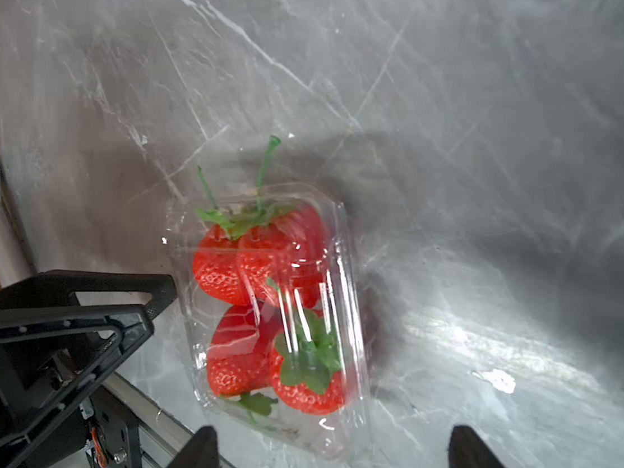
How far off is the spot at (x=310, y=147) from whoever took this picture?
173 mm
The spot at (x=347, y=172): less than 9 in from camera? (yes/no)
Yes
